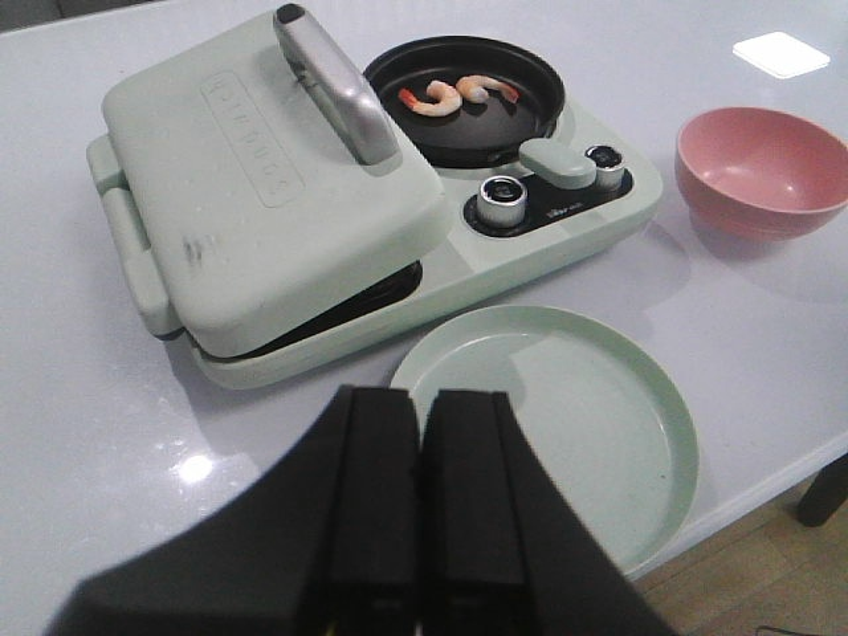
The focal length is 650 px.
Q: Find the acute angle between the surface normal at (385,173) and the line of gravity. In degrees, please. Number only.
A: 15
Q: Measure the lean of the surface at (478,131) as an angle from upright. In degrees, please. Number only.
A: 87
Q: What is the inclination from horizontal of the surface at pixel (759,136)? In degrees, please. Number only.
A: 61
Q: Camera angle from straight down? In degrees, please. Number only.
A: 39
